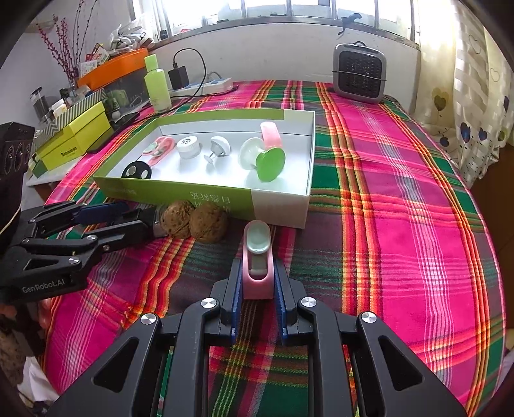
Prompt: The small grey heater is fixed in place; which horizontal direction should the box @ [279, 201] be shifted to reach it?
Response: right

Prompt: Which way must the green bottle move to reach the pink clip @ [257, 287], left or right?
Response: right

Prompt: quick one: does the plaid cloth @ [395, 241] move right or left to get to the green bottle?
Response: left

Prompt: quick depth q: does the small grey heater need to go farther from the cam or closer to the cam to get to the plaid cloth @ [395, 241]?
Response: closer

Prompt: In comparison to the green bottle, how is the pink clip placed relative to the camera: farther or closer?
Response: closer

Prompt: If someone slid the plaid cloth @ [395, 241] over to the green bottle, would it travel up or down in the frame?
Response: up

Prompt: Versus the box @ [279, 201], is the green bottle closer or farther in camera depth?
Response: farther

